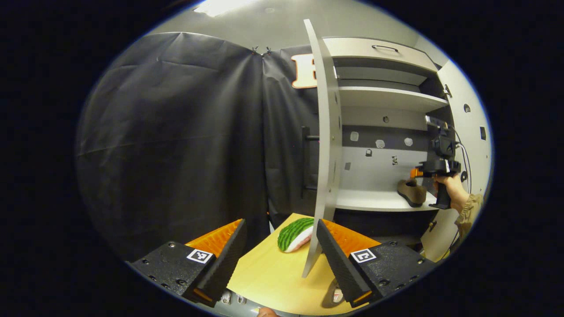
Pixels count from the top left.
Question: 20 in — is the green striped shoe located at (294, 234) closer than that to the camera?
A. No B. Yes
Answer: A

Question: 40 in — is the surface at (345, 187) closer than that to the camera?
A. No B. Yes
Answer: B

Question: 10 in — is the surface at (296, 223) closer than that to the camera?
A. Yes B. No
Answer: B

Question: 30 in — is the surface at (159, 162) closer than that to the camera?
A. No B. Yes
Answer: B

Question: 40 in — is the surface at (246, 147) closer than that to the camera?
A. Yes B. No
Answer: A

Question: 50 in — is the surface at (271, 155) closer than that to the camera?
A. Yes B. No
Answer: A

